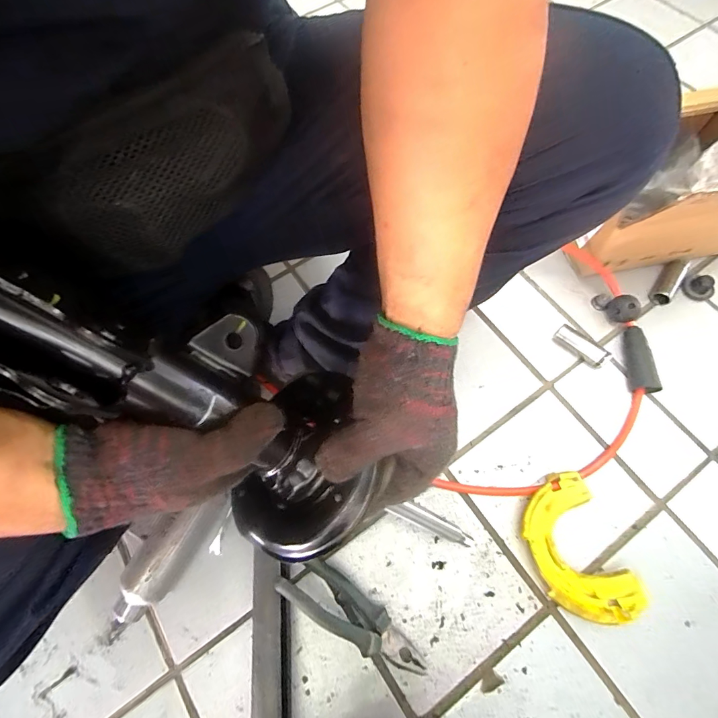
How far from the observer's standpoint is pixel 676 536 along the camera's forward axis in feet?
1.755

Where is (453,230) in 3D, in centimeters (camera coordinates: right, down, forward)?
(5.8, -7.9, 23.8)

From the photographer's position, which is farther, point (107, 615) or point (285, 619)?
point (107, 615)

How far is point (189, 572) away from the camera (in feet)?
1.711

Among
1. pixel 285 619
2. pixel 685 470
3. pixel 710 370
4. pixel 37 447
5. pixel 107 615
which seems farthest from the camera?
pixel 710 370

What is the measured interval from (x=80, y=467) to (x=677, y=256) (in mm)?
843

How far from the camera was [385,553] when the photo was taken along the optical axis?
52.6 cm

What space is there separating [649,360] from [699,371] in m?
0.157

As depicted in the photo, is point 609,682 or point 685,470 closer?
point 609,682

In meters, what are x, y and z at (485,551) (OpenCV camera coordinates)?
(0.171, 0.259, 0.528)

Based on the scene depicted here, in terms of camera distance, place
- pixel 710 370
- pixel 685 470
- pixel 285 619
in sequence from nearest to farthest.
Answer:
pixel 285 619 < pixel 685 470 < pixel 710 370

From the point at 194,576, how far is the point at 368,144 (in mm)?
555

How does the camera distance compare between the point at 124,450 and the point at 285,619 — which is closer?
the point at 124,450

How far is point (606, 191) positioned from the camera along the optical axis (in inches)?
10.87

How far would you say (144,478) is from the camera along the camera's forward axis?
0.232m

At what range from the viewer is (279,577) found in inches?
18.71

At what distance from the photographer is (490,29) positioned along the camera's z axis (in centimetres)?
18.6

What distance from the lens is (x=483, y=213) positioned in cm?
23.9

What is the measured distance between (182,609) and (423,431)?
0.459 metres

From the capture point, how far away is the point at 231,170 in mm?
250

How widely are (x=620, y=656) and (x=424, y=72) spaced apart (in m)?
0.665

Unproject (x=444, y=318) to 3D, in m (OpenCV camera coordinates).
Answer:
(0.057, -0.027, 0.259)

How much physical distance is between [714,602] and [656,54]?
629mm
